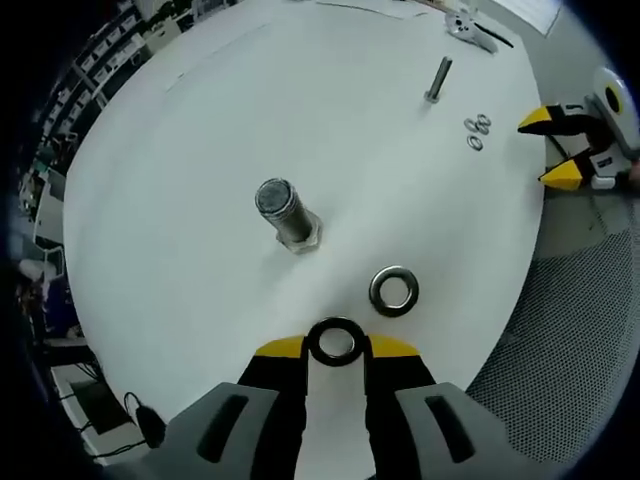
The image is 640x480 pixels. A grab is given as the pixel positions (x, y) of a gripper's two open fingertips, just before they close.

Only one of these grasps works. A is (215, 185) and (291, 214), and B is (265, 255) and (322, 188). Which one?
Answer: B

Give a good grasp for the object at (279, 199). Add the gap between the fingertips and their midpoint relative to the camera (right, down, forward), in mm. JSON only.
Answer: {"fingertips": [[249, 195], [337, 240]], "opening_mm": 61, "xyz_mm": [-24, -16, 118]}

